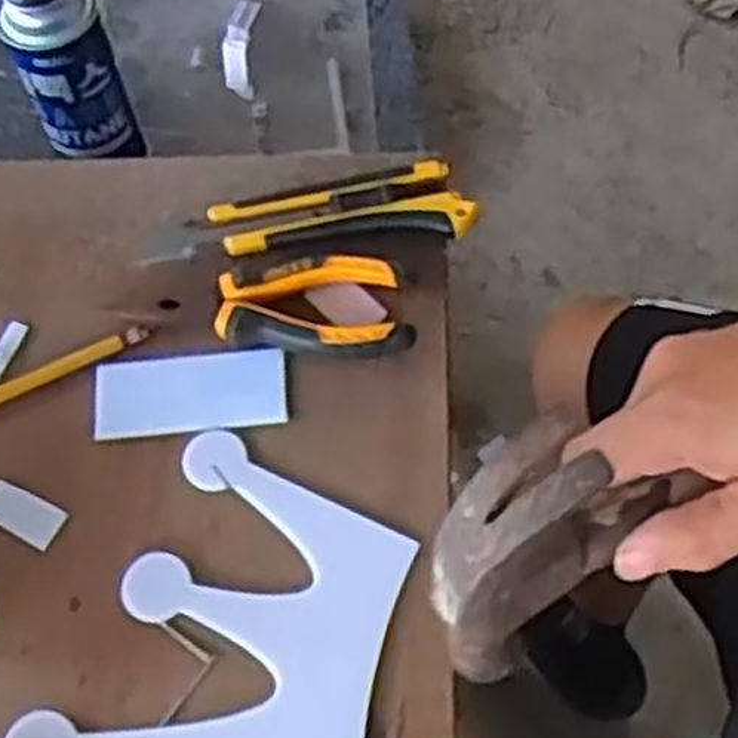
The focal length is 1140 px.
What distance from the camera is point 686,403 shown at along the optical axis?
1.272 ft

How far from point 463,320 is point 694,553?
1035 millimetres

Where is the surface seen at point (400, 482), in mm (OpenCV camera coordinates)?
(15, 52, 533)

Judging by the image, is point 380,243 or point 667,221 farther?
point 667,221

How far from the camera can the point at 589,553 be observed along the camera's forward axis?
0.41m

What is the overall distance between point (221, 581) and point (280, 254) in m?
0.17

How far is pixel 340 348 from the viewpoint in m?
0.55

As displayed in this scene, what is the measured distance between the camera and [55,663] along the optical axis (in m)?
0.51

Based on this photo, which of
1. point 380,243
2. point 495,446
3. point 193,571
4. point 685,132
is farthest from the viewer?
point 685,132

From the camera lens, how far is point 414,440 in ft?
1.77

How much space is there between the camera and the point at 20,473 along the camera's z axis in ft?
1.79

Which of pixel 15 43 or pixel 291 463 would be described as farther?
pixel 15 43

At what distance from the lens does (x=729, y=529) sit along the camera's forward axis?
1.294 feet

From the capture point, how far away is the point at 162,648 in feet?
1.66

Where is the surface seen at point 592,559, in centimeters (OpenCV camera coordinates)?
(8.0, 6.8, 41.5)

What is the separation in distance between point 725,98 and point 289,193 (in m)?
1.13

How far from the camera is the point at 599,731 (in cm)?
118.4

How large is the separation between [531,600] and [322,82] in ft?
1.49

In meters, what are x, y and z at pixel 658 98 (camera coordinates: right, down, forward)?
(0.411, -0.383, 1.602)

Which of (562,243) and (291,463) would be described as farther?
(562,243)

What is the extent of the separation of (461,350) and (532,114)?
36.3cm

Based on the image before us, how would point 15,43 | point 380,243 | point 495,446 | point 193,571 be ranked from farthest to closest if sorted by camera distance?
point 495,446
point 15,43
point 380,243
point 193,571

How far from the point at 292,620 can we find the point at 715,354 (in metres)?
0.22
